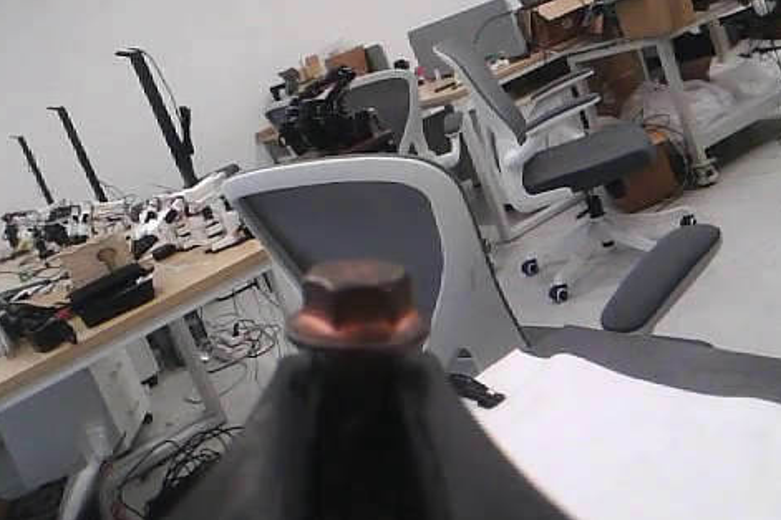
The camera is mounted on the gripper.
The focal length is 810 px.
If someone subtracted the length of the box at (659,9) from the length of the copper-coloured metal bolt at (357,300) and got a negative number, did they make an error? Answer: no
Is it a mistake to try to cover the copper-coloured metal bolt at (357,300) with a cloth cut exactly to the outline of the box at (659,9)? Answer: no
